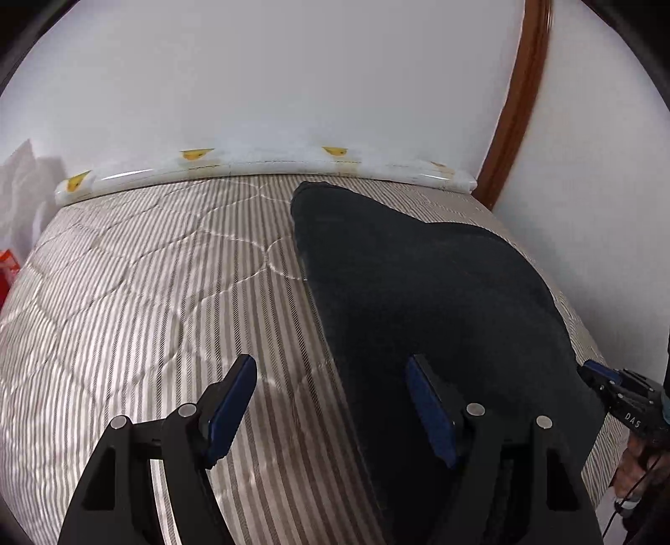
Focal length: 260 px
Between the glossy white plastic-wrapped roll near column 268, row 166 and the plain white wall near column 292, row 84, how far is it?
166 mm
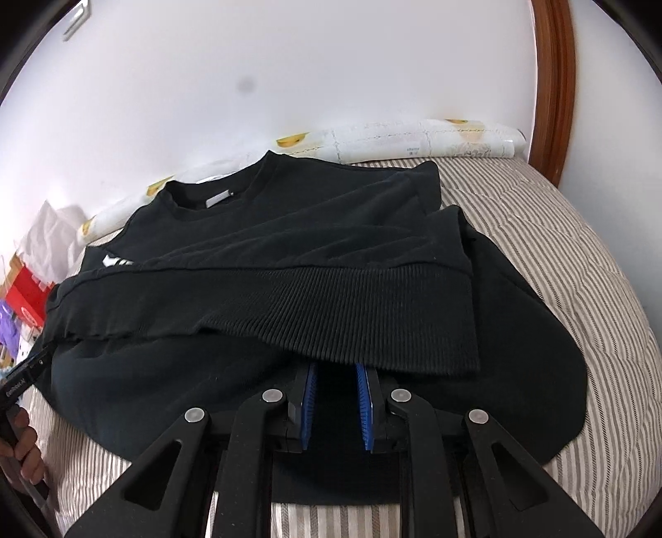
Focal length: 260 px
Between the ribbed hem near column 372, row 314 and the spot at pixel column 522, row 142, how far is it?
386 mm
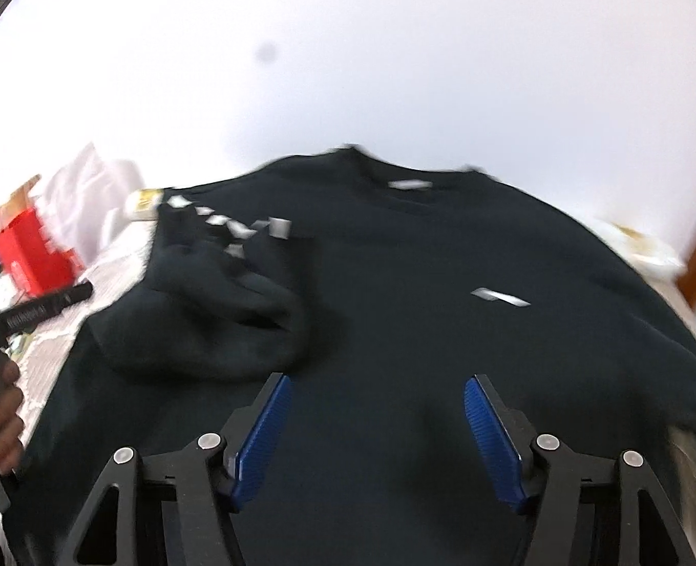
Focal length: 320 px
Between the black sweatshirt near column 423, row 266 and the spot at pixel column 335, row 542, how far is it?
255 mm
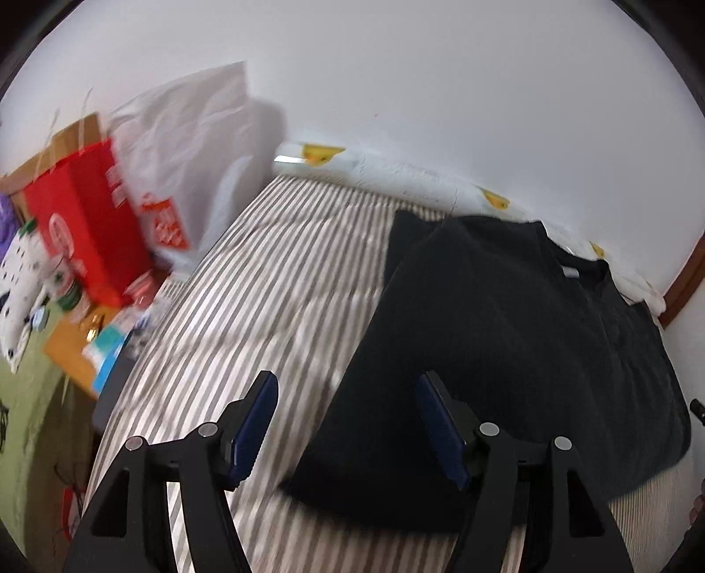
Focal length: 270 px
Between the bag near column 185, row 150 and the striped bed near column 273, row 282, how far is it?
226 mm
